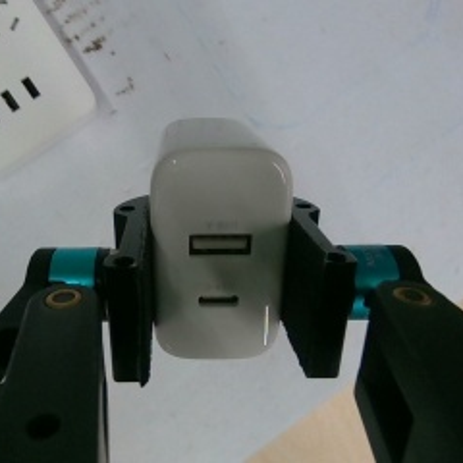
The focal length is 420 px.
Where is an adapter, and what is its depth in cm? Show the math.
Location: (220, 178)
Endpoints: (155, 239), (286, 239)
Size in the image = 286 − 155 = 131 px
Actual size ≈ 3.1 cm
Depth = focal length × actual size ÷ size in the image = 420 × 3.1 ÷ 131 = 9.9 cm
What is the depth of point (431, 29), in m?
0.31
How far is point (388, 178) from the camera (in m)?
0.31
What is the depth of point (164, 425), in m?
0.31
